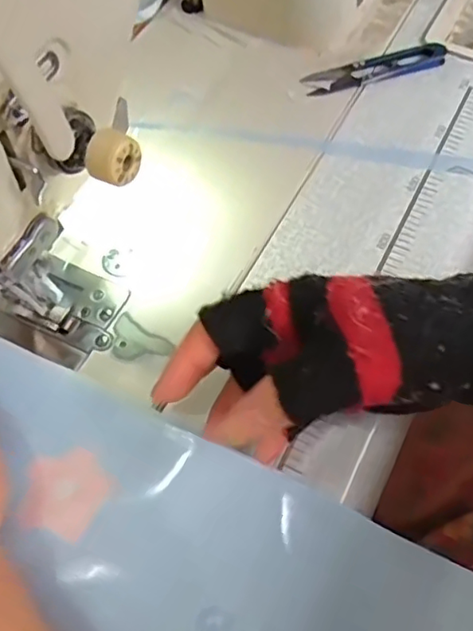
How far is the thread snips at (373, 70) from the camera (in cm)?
40.8
